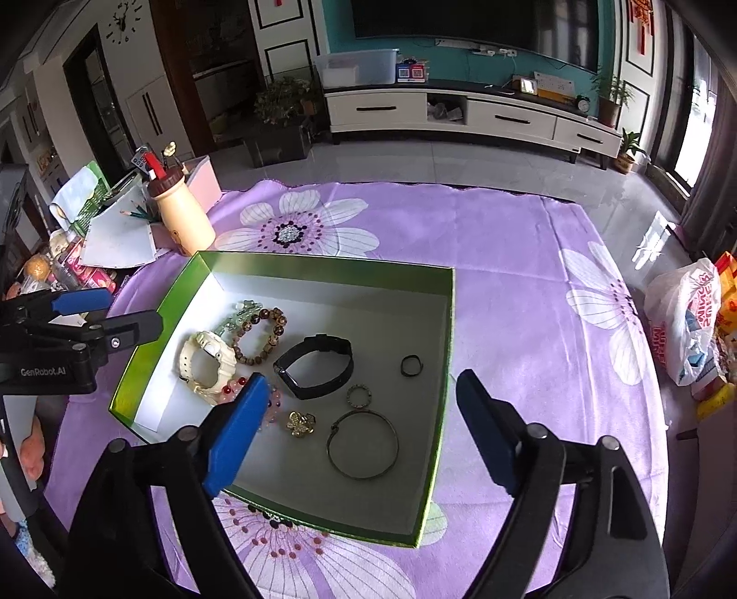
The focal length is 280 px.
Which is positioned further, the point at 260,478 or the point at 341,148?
the point at 341,148

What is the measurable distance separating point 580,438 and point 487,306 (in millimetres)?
172

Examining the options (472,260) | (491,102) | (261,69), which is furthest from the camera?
(261,69)

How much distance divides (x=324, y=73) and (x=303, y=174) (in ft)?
2.153

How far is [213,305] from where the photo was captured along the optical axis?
317 millimetres

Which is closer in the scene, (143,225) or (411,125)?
(143,225)

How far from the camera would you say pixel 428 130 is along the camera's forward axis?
1484 millimetres

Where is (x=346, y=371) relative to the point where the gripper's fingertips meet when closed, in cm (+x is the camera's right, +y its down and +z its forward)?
(-1.7, 2.4, 10.6)

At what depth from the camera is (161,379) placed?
0.238 meters

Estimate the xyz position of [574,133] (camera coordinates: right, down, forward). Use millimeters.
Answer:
(1354, -1069, 1208)

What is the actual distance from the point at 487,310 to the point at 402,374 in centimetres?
11.6

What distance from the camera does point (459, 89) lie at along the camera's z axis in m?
1.225

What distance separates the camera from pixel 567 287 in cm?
28.5

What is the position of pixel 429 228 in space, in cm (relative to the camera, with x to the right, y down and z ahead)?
(8.9, -9.6, 37.0)

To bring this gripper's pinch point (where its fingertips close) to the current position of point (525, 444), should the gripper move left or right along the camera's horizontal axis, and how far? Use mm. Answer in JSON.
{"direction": "right", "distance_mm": 45}

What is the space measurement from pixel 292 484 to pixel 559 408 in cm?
24.7

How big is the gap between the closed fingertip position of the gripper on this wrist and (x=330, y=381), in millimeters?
108

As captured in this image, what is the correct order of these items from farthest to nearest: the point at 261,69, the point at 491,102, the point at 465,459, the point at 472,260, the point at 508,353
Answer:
1. the point at 261,69
2. the point at 491,102
3. the point at 472,260
4. the point at 508,353
5. the point at 465,459

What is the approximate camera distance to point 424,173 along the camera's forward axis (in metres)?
1.330

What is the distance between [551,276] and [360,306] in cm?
24.0

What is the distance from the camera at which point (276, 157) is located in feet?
5.129

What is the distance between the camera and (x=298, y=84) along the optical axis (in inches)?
55.29

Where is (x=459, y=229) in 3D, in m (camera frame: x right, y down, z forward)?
(0.129, -0.097, 0.365)

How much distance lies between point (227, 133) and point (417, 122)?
2.071 metres

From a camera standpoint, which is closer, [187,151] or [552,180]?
[552,180]

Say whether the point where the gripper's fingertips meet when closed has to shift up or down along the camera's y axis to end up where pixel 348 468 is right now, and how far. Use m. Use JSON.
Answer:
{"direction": "down", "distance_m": 0.099}

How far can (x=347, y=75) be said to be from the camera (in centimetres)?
127.2
